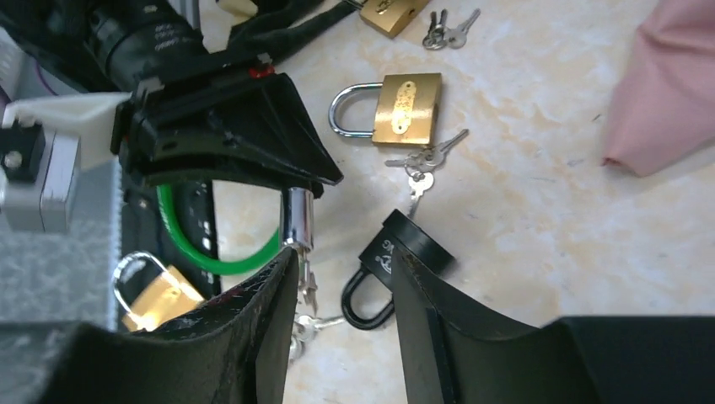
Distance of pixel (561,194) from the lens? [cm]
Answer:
25.7 cm
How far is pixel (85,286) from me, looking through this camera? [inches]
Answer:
15.2 in
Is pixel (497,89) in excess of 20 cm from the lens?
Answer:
yes
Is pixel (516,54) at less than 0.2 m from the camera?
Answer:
no
